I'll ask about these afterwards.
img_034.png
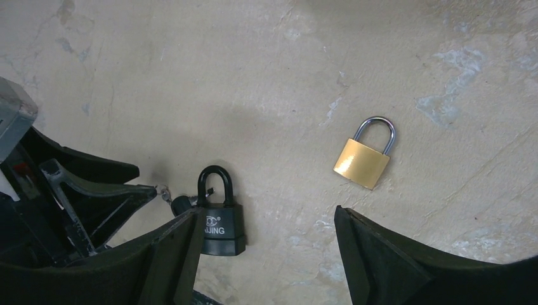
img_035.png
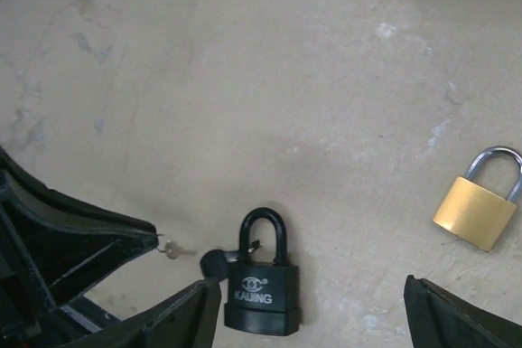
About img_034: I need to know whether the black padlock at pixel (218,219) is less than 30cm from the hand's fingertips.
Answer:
Yes.
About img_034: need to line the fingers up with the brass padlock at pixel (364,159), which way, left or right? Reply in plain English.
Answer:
right
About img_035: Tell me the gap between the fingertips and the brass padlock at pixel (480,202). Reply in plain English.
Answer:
Estimated at 12.0cm.
